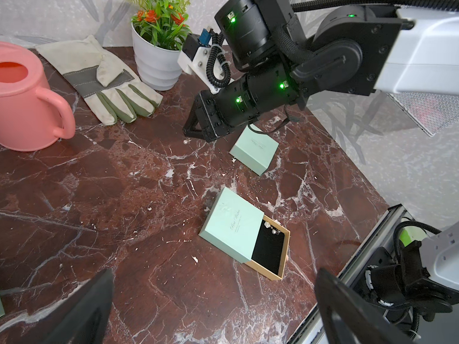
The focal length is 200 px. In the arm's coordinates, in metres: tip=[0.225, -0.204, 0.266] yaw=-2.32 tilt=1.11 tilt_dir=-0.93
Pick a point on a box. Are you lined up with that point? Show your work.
Box: at (234, 229)
Spot straight below the gripper: (152, 303)
Gap right in the picture ≈ 0.118 m
Gap up in the picture ≈ 0.102 m
Picture right, in the arm's axes = (cos(yaw), sin(yaw)) = (cos(-2.32), sin(-2.32)) = (-0.681, -0.732)
Picture up, in the arm's axes = (-sin(yaw), cos(yaw)) = (0.732, -0.681)
Move = gap right × picture right + gap up × picture up = 0.118 × (-0.681, -0.732) + 0.102 × (0.732, -0.681) = (-0.006, -0.156) m
Target = tip + move = (0.225, -0.204) + (-0.006, -0.156) = (0.219, -0.360) m
Distance to move = √((-0.006)² + (-0.156)²) = 0.156 m
Lined up (within 0.02 m)? 0.156 ≥ 0.02, so no
